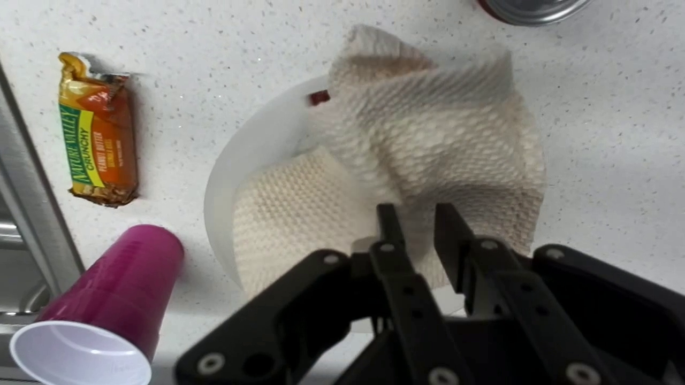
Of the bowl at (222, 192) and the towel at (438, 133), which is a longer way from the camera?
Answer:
the bowl
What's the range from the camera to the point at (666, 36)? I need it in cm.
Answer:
about 25.8 cm
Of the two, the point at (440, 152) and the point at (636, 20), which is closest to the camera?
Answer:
the point at (440, 152)
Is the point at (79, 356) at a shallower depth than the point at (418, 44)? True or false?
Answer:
false
